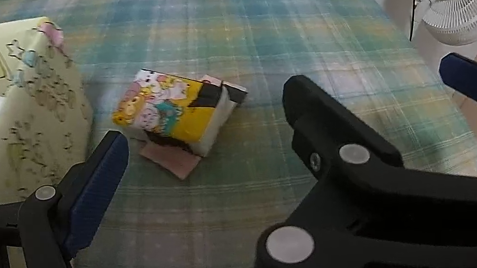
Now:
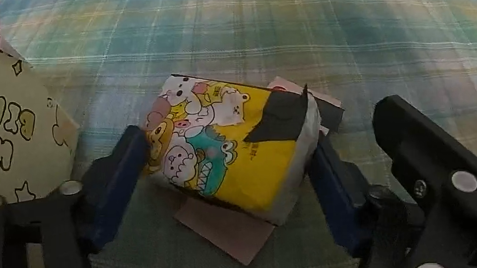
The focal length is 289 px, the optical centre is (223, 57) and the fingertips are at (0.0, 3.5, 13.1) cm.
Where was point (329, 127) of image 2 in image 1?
[237, 102]
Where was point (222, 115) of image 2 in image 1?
[174, 94]
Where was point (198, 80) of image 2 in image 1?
[159, 74]
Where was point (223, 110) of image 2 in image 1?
[175, 91]
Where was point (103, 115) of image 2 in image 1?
[96, 100]
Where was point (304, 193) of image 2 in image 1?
[221, 138]
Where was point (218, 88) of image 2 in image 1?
[172, 79]
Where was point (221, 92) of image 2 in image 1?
[174, 81]
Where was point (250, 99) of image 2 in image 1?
[191, 86]
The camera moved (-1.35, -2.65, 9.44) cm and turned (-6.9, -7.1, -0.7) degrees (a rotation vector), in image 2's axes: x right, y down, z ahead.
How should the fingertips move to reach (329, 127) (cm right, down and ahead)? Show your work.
Same point in image 1: (237, 102)
Lens distortion: too large to triangulate
Estimated depth ≈ 13.4 cm
Right of the camera ≈ 5.3 cm
Down from the camera ≈ 3.5 cm
From the fingertips = (right, down, depth) - fingertips = (5.3, 3.5, 13.4) - (0.0, 3.5, 13.1) = (5.3, 0.0, 0.3) cm
Between the fingers? no
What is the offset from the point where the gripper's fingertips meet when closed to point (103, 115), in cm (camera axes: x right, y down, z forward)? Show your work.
Same point in image 1: (96, 100)
Lens distortion: large, but it has little effect on this depth
With the camera's turn undone = (96, 100) rotated by (6.9, 7.1, 0.7) degrees = (137, 62)
Disparity in y = 62 - 115 = -53 px
Pixels from centre = 62 - 57 = 5 px
Depth = (focal length · move down - pixels from centre · move ahead) / disparity = (289 · (-2.65) - 5 · 9.44) / (-53) = (-765.85 - 47.2) / (-53) = -813.05 / (-53) = 15.3 cm
Right of the camera ≈ -6.9 cm
Down from the camera ≈ 3.3 cm
From the fingertips = (right, down, depth) - fingertips = (-6.9, 3.3, 15.3) - (0.0, 3.5, 13.1) = (-6.9, -0.2, 2.2) cm
Between the fingers? no
